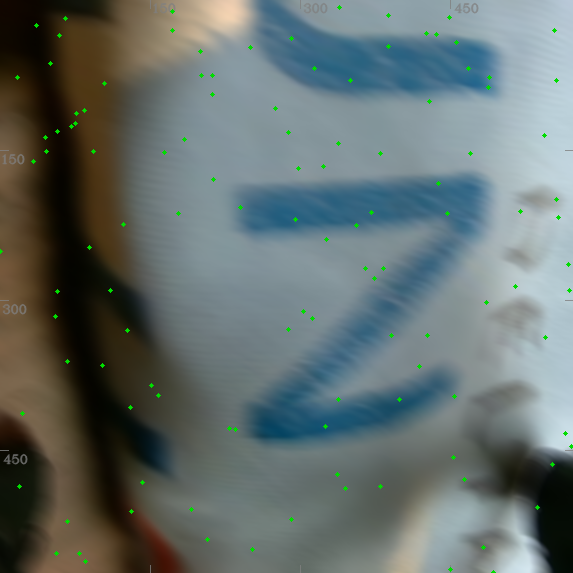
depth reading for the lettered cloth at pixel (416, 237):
61mm
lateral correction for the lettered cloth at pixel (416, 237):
16mm to the right
